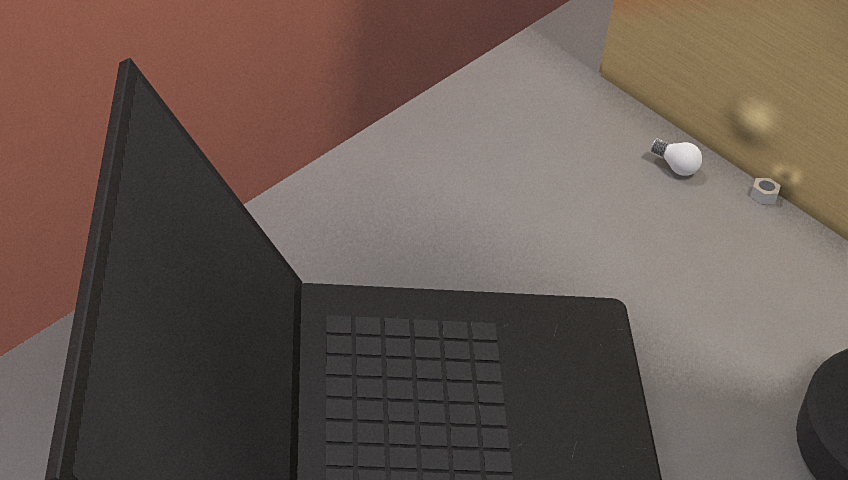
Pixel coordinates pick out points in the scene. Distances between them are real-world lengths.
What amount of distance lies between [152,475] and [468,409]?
26.9 centimetres

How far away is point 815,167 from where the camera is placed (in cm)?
119.2

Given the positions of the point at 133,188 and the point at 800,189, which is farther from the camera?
the point at 800,189

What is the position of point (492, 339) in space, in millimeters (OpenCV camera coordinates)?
(44, 65, 1053)

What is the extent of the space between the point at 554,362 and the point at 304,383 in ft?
0.535

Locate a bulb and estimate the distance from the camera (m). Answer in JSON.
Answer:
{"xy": [679, 156], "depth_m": 1.220}

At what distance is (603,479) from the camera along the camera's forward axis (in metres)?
0.970

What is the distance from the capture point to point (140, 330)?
2.735 feet

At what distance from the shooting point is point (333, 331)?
104.3cm

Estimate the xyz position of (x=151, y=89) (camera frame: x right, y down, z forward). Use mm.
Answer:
(-163, -90, 971)

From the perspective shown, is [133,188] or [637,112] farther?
[637,112]

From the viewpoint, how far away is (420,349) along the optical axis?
103.9cm

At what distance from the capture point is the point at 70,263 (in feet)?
4.537

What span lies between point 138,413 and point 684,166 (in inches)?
21.99

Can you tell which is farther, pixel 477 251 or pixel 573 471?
pixel 477 251

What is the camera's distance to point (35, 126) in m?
1.264

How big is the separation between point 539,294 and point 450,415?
135 mm

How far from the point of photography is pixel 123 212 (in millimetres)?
869
